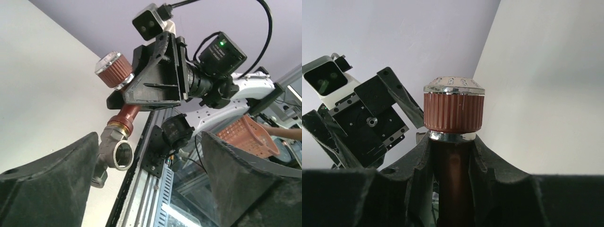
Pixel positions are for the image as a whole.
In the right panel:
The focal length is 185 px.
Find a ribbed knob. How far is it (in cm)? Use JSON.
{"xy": [453, 111], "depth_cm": 10.5}
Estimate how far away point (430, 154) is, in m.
0.10
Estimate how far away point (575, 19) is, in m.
0.39
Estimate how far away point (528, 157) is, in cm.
40.2
